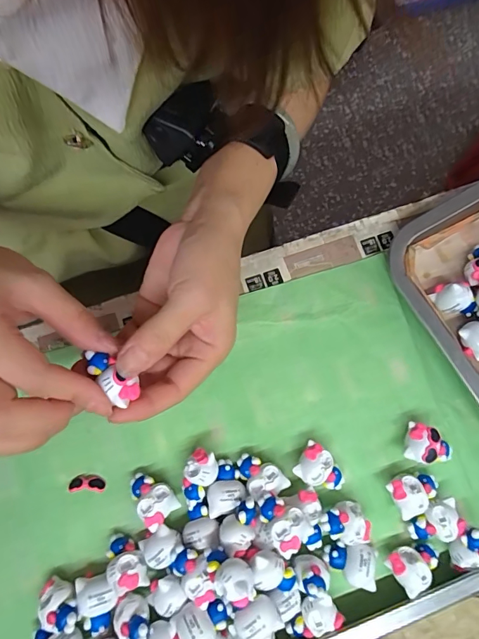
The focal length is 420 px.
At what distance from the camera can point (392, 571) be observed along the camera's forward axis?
27.0 cm

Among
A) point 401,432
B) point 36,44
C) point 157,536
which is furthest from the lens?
point 401,432

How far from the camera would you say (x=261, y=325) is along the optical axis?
0.313m

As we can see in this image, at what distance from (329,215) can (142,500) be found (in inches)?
40.62

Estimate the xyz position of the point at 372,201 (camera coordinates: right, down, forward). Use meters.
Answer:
(0.373, -0.330, 1.180)

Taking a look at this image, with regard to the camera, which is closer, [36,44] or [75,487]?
[36,44]

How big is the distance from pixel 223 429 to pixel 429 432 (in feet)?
0.460

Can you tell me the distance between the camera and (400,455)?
29.9 centimetres

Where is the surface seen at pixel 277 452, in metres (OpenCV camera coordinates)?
(0.027, 0.093, 0.293)

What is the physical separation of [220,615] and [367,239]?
0.276 m

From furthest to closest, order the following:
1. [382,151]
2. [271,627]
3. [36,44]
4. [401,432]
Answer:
[382,151], [401,432], [271,627], [36,44]

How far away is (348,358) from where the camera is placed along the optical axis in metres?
0.310

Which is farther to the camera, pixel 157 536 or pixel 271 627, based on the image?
pixel 157 536

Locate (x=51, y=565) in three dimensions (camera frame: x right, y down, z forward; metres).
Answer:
(-0.124, 0.162, 0.276)

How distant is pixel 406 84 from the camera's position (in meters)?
1.306

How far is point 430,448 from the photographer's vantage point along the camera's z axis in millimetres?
278

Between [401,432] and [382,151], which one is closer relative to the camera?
[401,432]

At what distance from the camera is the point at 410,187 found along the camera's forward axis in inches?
47.39

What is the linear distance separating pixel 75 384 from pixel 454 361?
24.8 centimetres

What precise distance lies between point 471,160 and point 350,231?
1.083m

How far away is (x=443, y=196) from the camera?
0.339 metres

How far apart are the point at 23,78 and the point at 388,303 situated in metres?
0.272

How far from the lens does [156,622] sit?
0.255m
